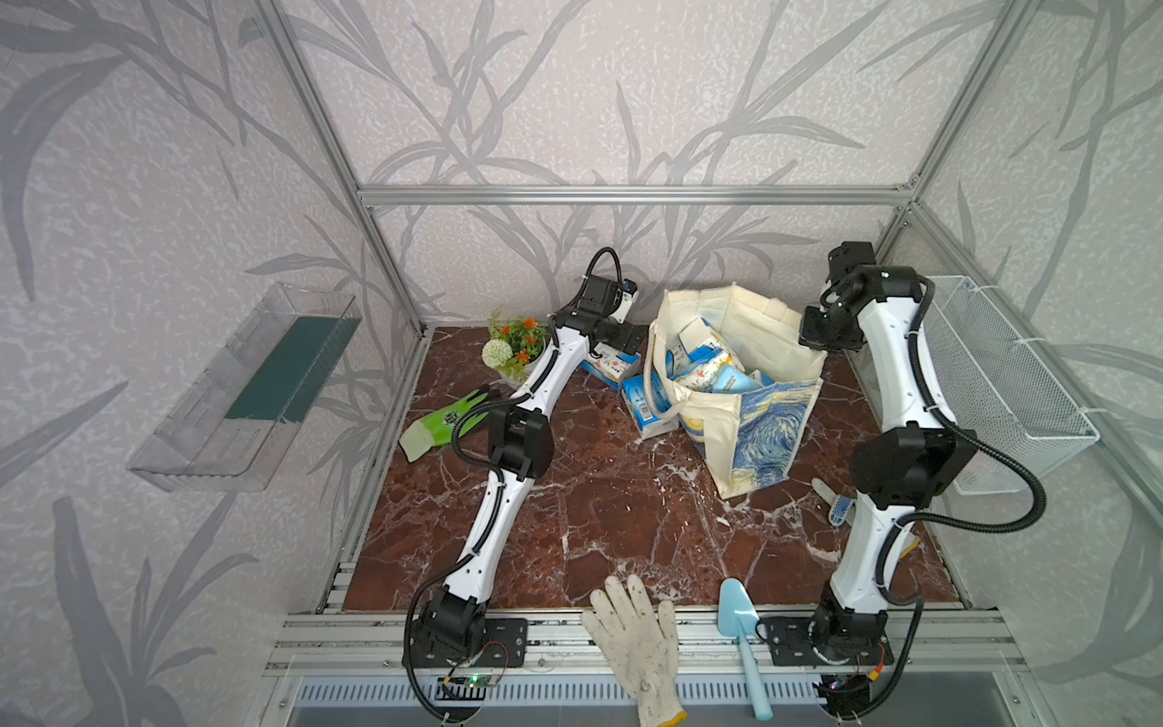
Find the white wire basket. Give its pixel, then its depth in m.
(991, 369), 0.653 m
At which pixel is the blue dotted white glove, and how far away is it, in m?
(831, 498), 0.905 m
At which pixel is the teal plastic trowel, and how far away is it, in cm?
(738, 617), 77.2 cm
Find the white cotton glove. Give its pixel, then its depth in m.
(641, 646), 0.732 m
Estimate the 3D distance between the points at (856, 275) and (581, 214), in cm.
61.7
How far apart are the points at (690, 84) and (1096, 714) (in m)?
1.160
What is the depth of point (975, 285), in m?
0.786
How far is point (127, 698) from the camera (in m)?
0.523
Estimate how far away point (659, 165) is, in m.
0.939
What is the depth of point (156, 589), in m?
0.563
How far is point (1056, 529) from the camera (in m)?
0.681
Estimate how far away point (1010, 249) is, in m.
0.760
